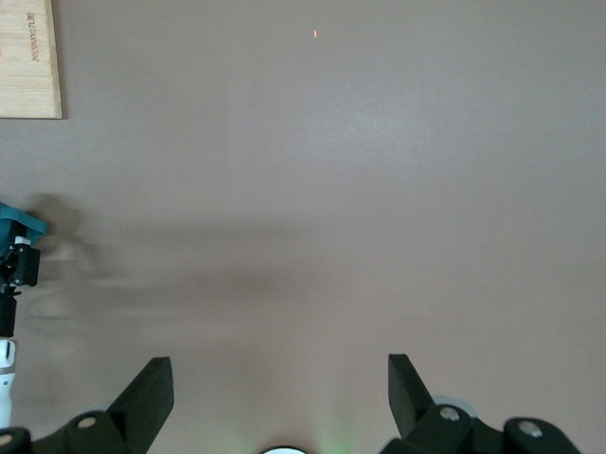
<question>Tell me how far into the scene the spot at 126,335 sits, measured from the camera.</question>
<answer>26.3 inches</answer>
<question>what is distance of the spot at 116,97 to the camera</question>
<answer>23.4 inches</answer>
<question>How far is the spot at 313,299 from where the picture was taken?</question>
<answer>25.5 inches</answer>
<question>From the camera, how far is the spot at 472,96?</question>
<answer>22.9 inches</answer>
